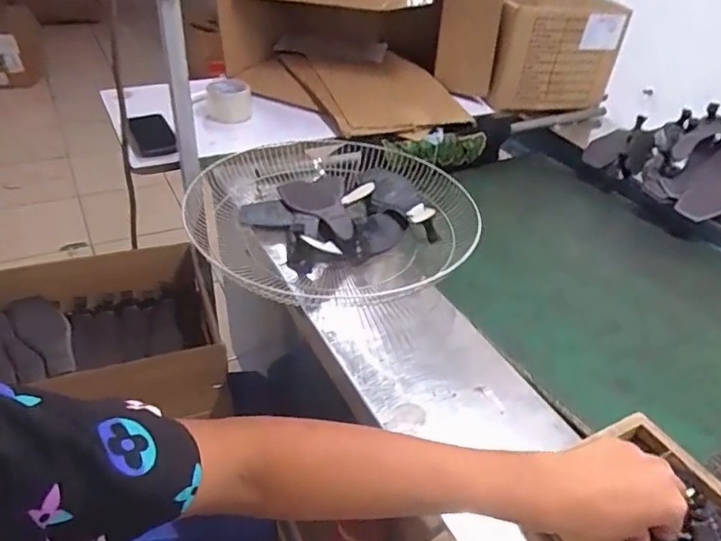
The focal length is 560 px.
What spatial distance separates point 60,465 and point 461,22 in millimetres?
1334

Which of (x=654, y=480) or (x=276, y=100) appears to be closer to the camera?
(x=654, y=480)

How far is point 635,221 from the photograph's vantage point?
3.334 ft

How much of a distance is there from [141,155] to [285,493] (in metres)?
0.797

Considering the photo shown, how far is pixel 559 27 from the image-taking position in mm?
1206

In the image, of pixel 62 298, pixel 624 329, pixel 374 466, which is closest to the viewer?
pixel 374 466

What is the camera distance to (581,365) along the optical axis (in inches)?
28.16

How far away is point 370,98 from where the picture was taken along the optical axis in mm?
1386

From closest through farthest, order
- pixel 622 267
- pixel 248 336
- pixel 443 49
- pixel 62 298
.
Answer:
pixel 622 267 → pixel 62 298 → pixel 443 49 → pixel 248 336

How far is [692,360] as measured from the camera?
2.423ft

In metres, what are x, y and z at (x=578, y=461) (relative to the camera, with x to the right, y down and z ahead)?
(0.167, 0.146, 0.424)

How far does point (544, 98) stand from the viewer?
1287 mm

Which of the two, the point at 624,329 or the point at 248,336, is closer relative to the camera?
the point at 624,329

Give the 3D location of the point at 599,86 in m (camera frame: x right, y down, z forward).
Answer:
(0.563, -0.432, 1.302)

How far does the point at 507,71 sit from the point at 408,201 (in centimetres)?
50.7

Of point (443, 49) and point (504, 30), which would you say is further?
point (443, 49)

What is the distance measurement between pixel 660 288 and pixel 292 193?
0.611 metres

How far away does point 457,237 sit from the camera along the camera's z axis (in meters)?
0.801

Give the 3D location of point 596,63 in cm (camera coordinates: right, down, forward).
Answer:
(53.9, -47.1, 126.0)

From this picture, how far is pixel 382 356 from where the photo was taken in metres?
0.687

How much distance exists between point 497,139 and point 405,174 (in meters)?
0.439

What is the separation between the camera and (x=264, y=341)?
173.7 centimetres

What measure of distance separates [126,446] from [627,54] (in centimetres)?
223.2
